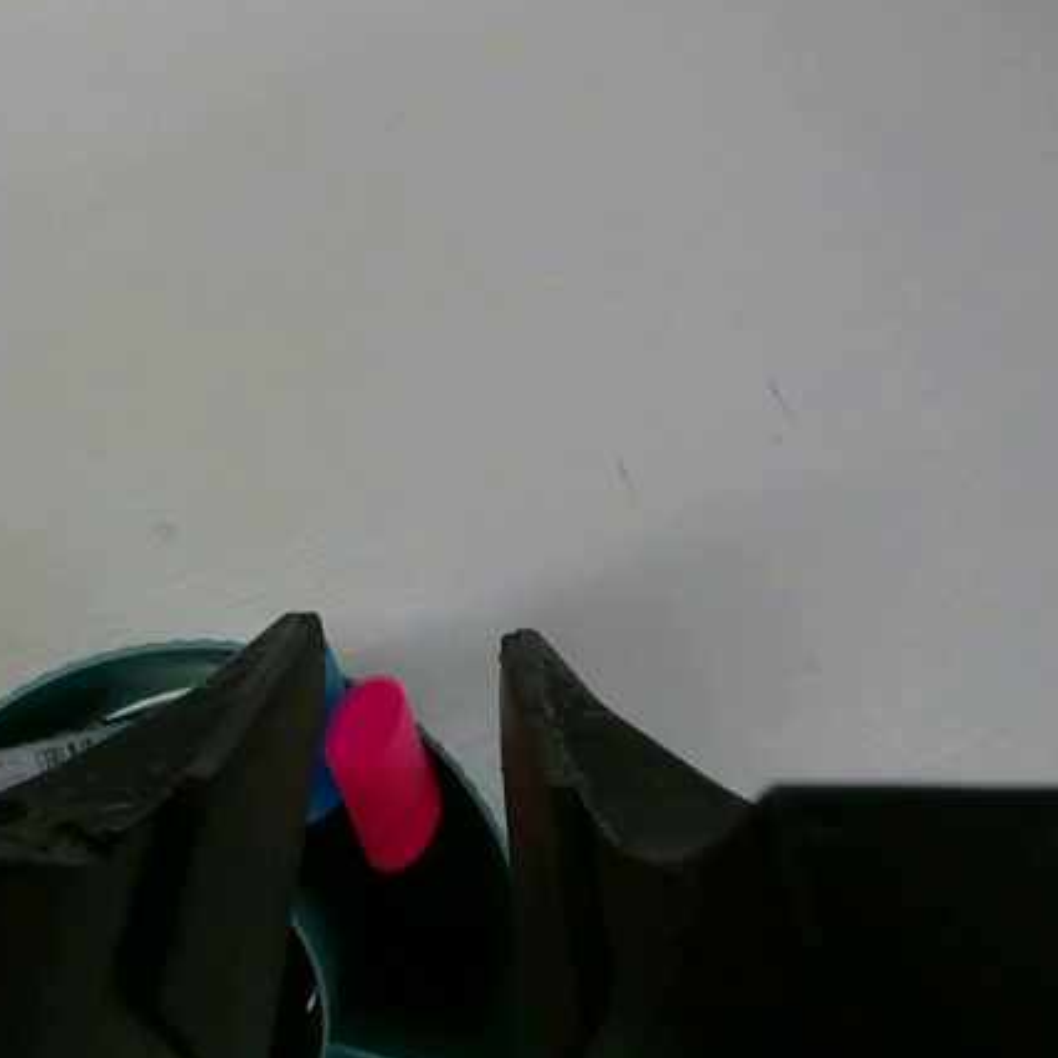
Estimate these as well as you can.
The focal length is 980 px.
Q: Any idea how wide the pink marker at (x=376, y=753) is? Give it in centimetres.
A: 1.9 cm
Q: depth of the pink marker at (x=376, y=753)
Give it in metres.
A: 0.192 m
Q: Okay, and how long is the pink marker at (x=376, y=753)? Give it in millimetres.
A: 39 mm
